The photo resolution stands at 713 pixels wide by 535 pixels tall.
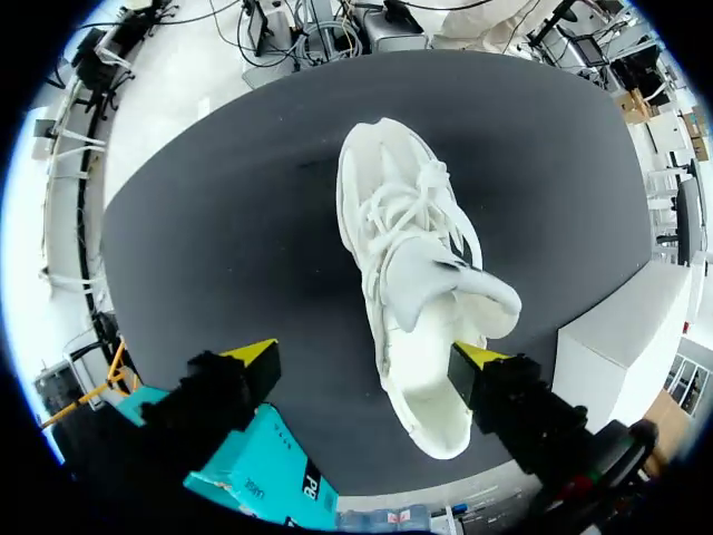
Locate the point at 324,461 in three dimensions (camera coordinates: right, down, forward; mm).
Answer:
(-61, 327, 276)

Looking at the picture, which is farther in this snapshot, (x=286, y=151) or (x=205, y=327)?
(x=205, y=327)

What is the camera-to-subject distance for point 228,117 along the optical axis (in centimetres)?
22.4

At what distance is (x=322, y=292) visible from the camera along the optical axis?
0.788 feet

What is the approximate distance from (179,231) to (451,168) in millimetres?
344

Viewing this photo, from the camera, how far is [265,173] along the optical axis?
0.752ft

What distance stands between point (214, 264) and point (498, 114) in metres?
0.391

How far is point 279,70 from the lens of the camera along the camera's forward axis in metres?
0.653

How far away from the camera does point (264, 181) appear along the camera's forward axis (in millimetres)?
230

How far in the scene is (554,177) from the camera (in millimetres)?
209

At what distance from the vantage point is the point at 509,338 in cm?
23.5

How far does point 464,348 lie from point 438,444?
109 mm

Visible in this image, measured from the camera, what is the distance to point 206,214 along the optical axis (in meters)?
0.239

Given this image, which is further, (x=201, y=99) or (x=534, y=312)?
(x=201, y=99)

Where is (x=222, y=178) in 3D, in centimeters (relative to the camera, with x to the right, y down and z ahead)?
(-16.8, -10.0, 23.3)

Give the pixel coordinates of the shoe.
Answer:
(414, 262)

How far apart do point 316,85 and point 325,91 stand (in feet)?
0.056
